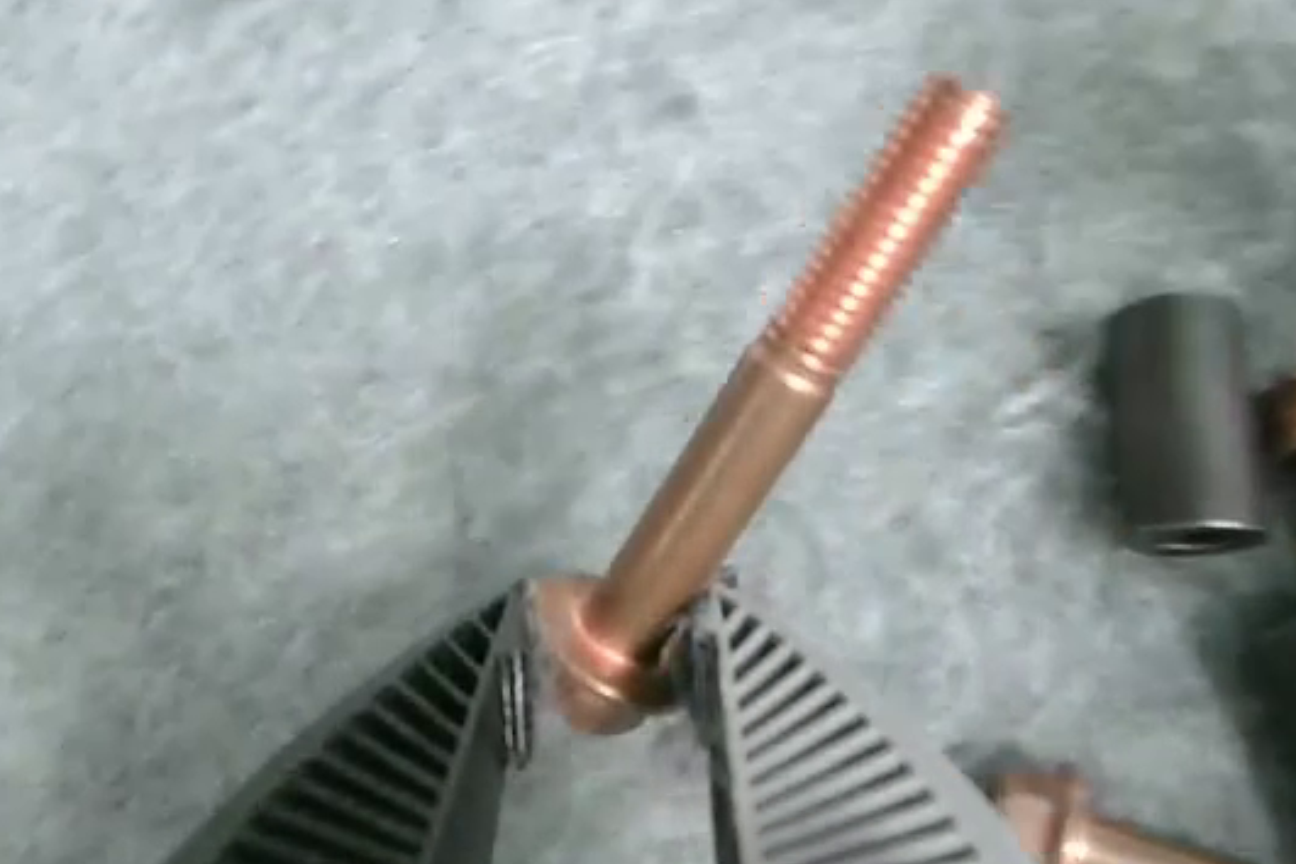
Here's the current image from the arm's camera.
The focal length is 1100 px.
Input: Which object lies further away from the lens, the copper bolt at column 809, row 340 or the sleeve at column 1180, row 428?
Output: the sleeve
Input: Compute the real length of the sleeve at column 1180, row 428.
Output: 36 mm
